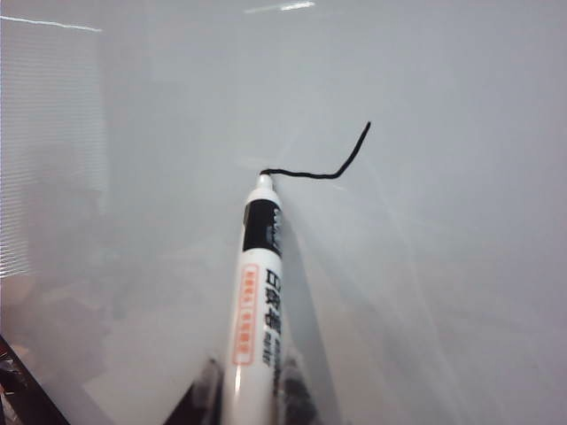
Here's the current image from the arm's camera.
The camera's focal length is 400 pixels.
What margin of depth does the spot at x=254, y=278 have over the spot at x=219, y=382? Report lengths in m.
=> The gap is 0.023 metres.
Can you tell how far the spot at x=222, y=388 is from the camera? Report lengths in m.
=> The camera is 0.088 metres from the spot at x=222, y=388.
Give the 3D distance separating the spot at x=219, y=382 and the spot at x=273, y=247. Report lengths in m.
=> ~0.045 metres
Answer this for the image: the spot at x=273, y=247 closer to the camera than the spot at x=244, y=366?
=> Nope
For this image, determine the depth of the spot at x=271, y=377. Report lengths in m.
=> I'd estimate 0.093 metres.
